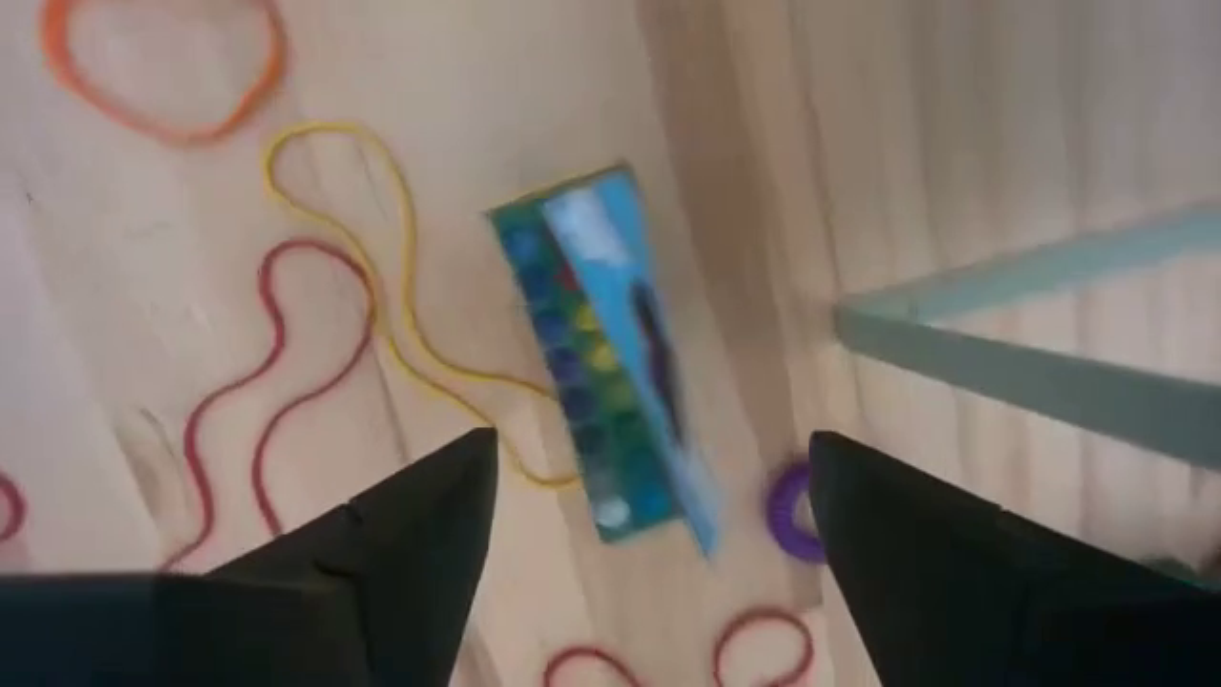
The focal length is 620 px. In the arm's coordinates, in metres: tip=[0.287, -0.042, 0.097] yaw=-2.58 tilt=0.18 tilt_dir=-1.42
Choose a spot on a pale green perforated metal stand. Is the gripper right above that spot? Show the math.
Pale green perforated metal stand: pixel (1151, 409)
Spot straight below the gripper: (612, 339)
Error right in the picture: about 0.073 m
Error up in the picture: about 0.012 m, ignoring height (the point only appears below the landing spot because of the viewpoint)
Picture right, in the arm's axes = (cos(yaw), sin(yaw)) = (cos(-2.58), sin(-2.58)) = (-0.846, -0.533)
Picture up, in the arm's axes = (-sin(yaw), cos(yaw)) = (0.533, -0.846)
Move = error right * picture right + error up * picture up = 0.073 * (-0.846, -0.533) + 0.012 * (0.533, -0.846) = (-0.055, -0.049) m
New position = tip + move = (0.287, -0.042) + (-0.055, -0.049) = (0.232, -0.091) m
Distance to move = sqrt((-0.055)^2 + (-0.049)^2) = 0.074 m
Lined up (within 0.02 m)? 0.074 >= 0.02, so no
